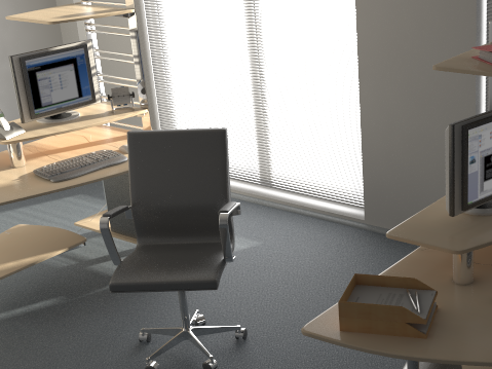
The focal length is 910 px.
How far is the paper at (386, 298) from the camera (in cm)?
322.1
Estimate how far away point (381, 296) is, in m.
3.184
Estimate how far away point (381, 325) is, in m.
3.206
